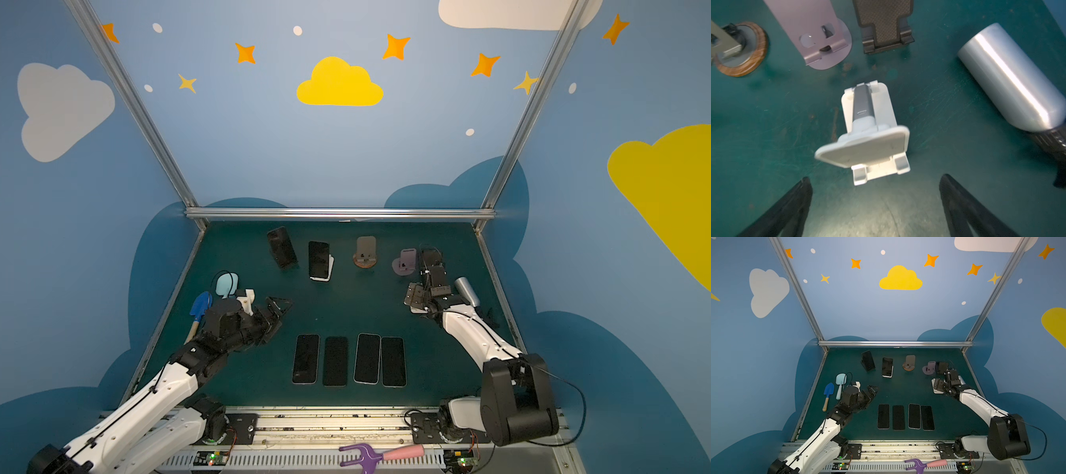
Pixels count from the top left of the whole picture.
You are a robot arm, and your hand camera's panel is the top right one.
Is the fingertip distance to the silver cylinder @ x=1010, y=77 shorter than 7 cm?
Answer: no
